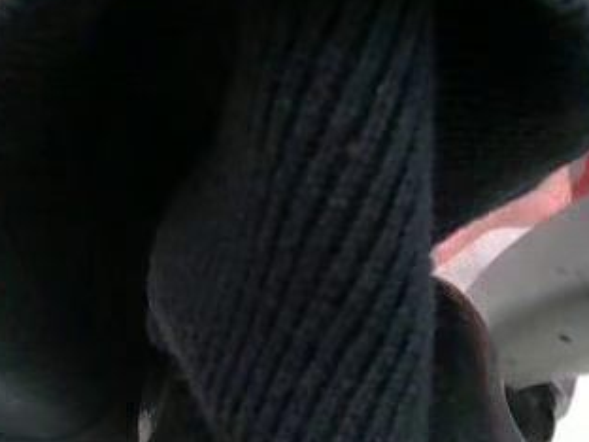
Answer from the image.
Work out how far the garment at (286, 331) is from the camera's viewpoint.
a) 3.2 cm b) 5.6 cm
-> b) 5.6 cm
Compute the depth of point (450, 437) in camera coordinates.
a) 6.3 cm b) 9.3 cm c) 13.6 cm
-> a) 6.3 cm
distance camera point (6, 104)
a) 6.1 cm b) 2.9 cm
-> a) 6.1 cm
How far is point (516, 272) from where the picture was taken?
a) 69.8 cm b) 38.8 cm
-> b) 38.8 cm
How much distance separates the camera from point (263, 384)?
a) 5.6 cm b) 0.6 cm c) 2.7 cm d) 1.3 cm
-> a) 5.6 cm
